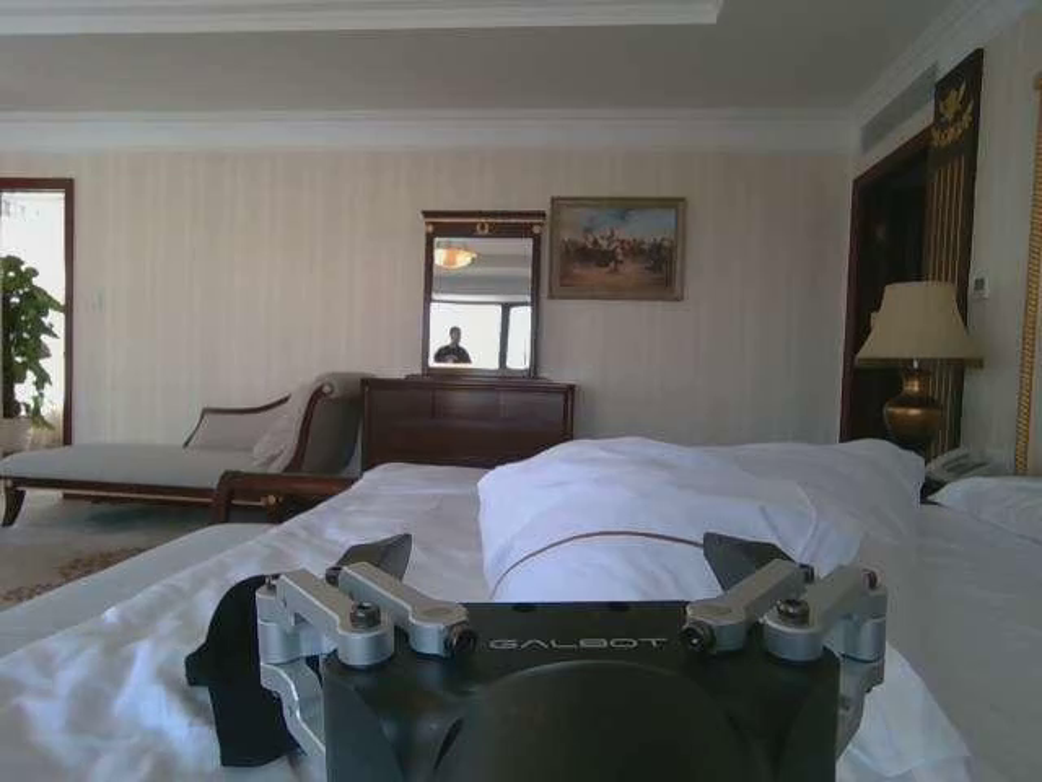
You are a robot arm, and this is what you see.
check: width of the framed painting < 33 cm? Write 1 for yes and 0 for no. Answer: 0
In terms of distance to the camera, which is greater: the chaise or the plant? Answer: The plant.
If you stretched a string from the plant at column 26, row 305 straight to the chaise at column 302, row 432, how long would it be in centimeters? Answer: ~305 cm.
